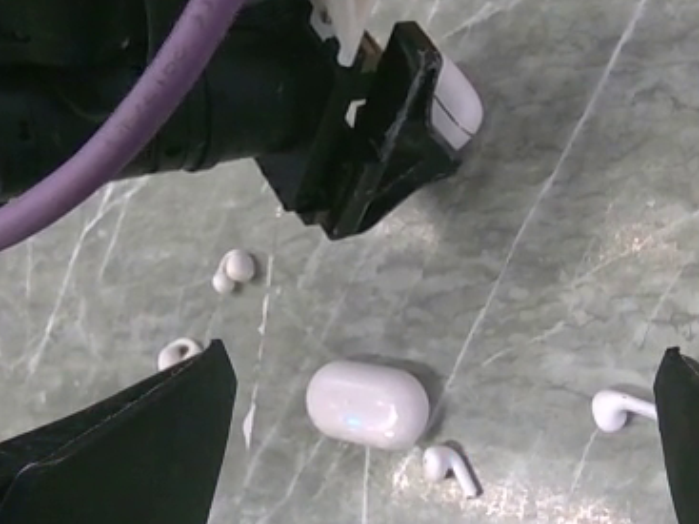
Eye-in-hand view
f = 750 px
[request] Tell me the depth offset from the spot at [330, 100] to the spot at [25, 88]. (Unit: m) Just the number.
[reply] -0.045
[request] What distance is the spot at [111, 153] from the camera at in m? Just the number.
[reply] 0.172
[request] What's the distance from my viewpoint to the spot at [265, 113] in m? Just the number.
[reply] 0.275
